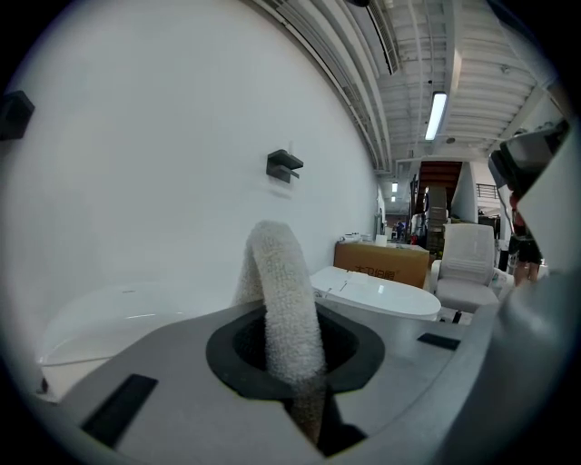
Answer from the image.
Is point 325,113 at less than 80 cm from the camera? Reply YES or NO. NO
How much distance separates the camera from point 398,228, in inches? about 177.2 in
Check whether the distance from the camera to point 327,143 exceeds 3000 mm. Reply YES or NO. NO
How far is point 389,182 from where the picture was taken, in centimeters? about 446.6 cm
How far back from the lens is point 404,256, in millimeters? about 952 mm
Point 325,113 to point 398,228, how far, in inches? about 205.5 in
